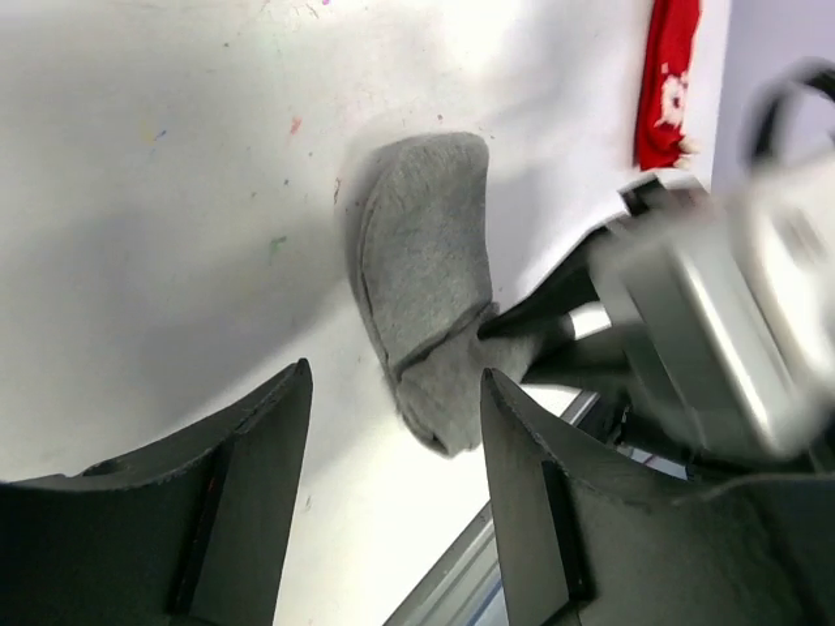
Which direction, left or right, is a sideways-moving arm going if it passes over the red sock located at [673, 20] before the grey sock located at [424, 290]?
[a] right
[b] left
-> b
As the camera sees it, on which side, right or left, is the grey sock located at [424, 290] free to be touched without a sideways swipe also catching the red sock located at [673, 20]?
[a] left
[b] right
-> a
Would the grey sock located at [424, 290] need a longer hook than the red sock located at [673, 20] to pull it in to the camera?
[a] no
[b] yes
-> a
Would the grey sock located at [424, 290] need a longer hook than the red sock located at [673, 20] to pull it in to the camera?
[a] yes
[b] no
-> b
